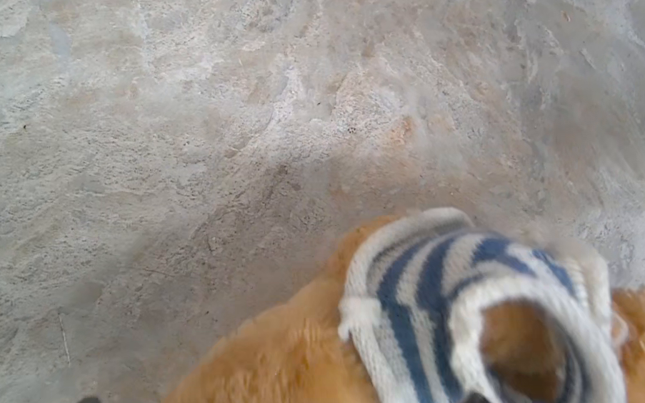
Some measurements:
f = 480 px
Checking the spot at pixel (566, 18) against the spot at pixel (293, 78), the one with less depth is the spot at pixel (293, 78).
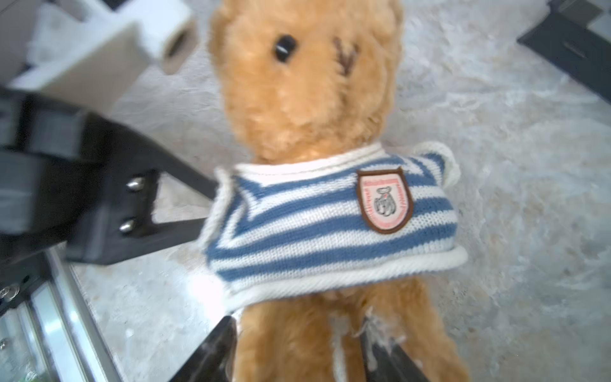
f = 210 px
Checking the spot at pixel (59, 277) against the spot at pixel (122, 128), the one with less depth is the spot at pixel (122, 128).
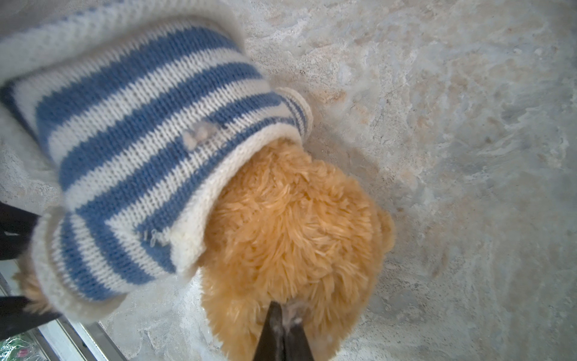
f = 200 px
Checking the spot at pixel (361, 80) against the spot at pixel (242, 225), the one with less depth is the spot at pixel (242, 225).
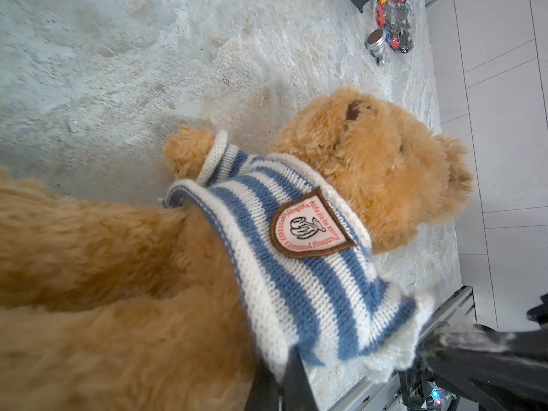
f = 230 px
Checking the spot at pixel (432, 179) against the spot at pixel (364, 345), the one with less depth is the spot at pixel (364, 345).
